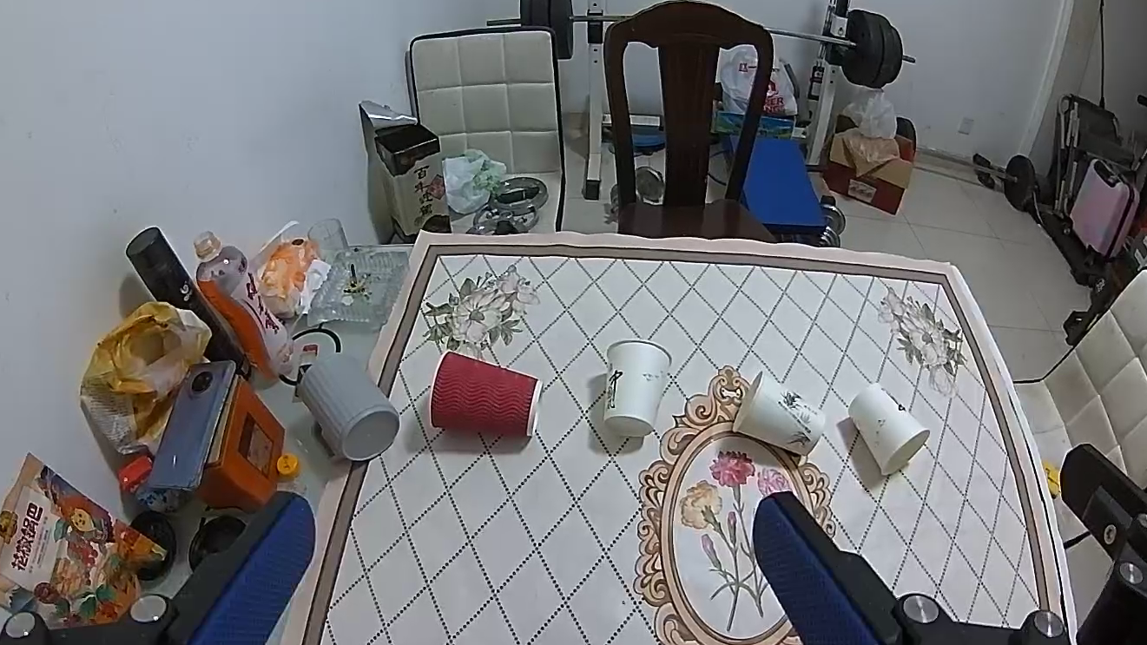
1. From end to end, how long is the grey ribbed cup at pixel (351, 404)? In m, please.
It's 0.130 m long.
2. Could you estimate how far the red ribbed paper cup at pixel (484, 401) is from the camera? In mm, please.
I'd say 546 mm.
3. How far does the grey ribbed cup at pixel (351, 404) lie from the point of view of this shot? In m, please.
It's roughly 0.541 m from the lens.
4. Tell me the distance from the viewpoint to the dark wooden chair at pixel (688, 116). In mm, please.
Approximately 1207 mm.
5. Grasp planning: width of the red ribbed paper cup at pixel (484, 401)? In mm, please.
That'd be about 77 mm.
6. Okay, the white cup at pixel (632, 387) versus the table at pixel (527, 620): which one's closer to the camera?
It looks like the table is nearer.
